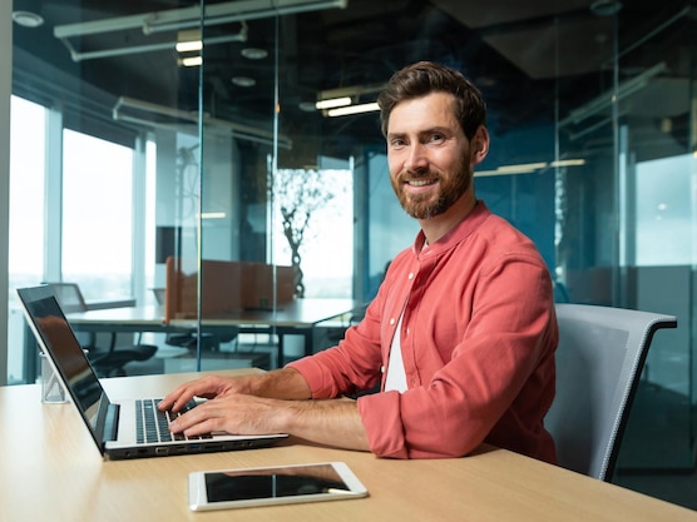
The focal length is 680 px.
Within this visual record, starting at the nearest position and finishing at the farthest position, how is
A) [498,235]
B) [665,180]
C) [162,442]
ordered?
[162,442], [498,235], [665,180]

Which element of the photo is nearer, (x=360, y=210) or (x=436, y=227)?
(x=436, y=227)

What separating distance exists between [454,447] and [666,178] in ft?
9.83

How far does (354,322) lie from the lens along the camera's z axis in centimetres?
371

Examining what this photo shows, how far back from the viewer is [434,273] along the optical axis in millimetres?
1284

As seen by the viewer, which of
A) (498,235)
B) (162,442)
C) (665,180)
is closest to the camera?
(162,442)

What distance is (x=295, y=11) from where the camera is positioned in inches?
143

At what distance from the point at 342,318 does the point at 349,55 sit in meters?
1.46

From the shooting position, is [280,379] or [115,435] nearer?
[115,435]

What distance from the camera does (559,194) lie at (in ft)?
12.0

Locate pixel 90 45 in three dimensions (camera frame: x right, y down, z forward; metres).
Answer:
(-1.47, -1.23, 3.89)

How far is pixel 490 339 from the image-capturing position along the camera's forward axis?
39.9 inches

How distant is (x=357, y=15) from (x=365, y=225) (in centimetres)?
121

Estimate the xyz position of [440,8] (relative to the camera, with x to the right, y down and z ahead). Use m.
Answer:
(0.53, -1.45, 3.89)

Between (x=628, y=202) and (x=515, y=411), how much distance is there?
8.79ft

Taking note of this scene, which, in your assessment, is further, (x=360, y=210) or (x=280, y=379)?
(x=360, y=210)

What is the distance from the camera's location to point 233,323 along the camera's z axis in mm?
3328

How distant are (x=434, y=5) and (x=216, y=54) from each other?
1330 millimetres

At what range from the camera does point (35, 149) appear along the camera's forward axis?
3803 mm

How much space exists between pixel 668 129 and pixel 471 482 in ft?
10.4

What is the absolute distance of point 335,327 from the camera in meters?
3.65

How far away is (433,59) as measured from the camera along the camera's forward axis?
12.8 feet

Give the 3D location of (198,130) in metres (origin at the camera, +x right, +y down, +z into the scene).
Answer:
(-0.80, -0.69, 3.63)
